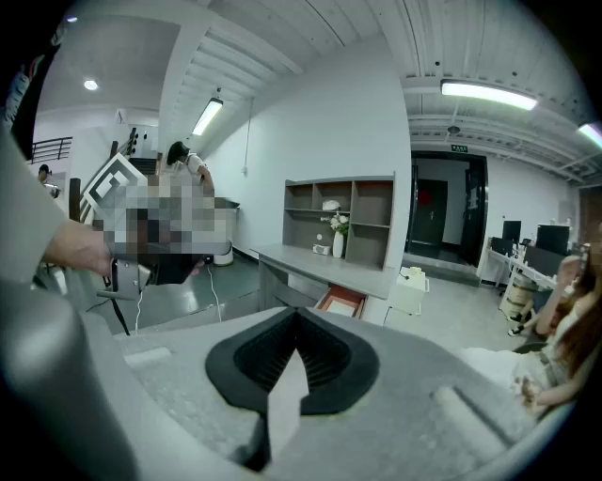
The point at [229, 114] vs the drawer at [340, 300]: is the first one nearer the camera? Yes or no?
No.
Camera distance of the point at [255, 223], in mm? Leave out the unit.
1804
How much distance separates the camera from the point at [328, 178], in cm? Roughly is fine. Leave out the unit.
96
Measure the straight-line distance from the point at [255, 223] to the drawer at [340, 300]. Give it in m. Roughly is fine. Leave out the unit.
1.45
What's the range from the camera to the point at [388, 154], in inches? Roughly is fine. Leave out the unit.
30
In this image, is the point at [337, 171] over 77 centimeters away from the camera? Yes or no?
Yes.
